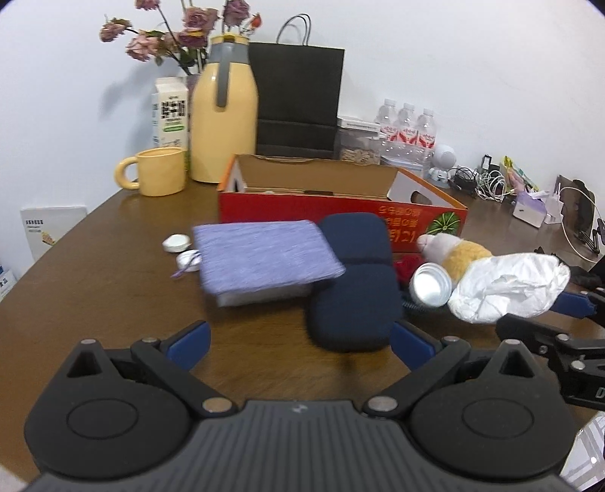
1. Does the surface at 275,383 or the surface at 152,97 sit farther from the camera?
surface at 152,97
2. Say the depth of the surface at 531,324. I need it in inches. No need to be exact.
5
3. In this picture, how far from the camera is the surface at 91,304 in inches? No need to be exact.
8
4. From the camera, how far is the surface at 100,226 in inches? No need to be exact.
14
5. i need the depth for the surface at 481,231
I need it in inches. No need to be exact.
19
